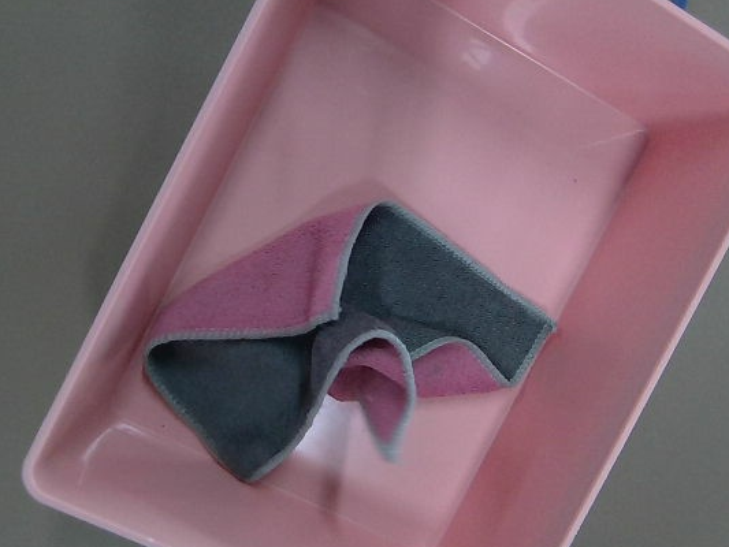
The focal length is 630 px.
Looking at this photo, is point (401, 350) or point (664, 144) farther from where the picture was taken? point (664, 144)
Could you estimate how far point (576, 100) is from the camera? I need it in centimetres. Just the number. 39.7
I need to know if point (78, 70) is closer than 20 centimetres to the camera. no
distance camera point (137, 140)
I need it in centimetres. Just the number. 36.1
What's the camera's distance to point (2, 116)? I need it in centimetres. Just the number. 35.0
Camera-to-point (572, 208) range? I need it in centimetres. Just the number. 40.2
